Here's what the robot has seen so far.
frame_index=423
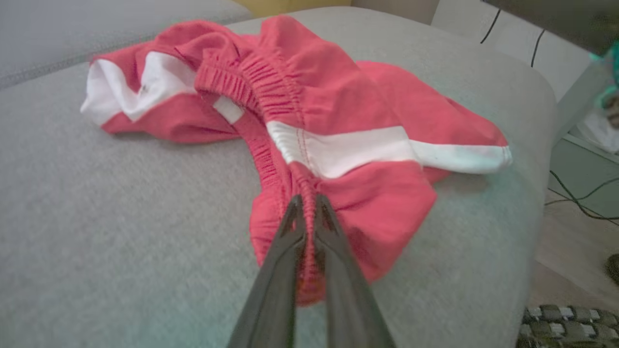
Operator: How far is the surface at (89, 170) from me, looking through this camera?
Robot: The surface at (89, 170) sits about 14.0 cm away.
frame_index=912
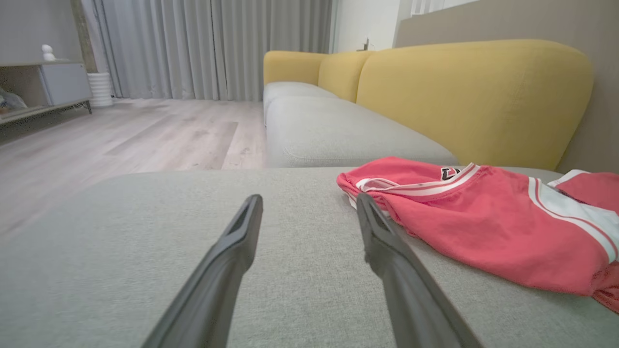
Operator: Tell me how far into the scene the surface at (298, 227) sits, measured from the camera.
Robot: Depth: 27.8 cm.
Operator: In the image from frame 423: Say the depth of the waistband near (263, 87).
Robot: The waistband near (263, 87) sits about 12.6 cm away.
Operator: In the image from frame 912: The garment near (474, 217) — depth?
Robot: Estimated at 25.1 cm.
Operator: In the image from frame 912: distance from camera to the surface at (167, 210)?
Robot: The camera is 30.2 cm from the surface at (167, 210).
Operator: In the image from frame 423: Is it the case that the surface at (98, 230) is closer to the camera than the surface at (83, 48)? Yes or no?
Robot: yes
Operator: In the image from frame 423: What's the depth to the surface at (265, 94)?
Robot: It's 12.5 cm away.
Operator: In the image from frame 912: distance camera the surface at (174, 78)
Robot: It's roughly 319.7 cm from the lens.
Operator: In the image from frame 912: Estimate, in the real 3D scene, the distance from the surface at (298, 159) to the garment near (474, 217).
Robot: About 45.2 cm.
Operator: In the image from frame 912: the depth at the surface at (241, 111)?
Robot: It's roughly 280.3 cm from the lens.
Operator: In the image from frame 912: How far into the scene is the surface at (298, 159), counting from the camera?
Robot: Roughly 63.9 cm from the viewpoint.
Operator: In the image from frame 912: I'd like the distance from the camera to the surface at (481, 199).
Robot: Maybe 28.2 cm.
